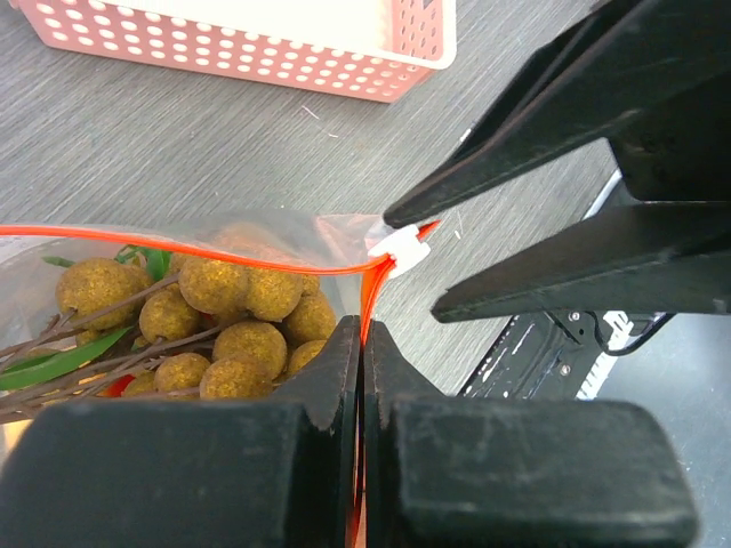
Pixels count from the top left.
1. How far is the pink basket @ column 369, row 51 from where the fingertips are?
around 235 millimetres
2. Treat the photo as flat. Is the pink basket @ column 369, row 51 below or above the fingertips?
above
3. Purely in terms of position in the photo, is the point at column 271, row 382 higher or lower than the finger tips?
lower
